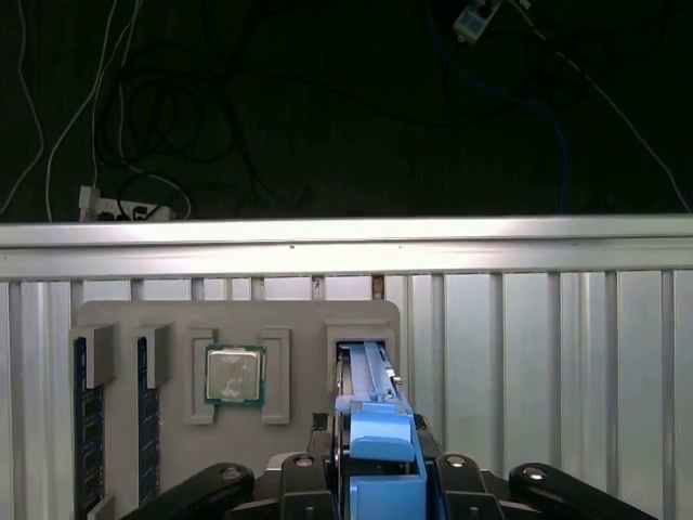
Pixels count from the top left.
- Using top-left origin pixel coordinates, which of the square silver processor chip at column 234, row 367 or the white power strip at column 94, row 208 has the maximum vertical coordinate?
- The square silver processor chip.
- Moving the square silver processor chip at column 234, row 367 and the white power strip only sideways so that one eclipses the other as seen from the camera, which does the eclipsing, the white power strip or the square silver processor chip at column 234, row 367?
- The square silver processor chip.
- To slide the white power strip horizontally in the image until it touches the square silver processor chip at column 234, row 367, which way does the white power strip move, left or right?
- Right.
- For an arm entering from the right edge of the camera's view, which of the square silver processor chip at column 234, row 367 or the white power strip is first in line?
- The square silver processor chip.
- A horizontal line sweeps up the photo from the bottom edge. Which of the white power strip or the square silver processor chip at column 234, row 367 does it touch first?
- The square silver processor chip.
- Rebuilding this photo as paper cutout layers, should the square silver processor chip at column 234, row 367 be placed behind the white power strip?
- No.
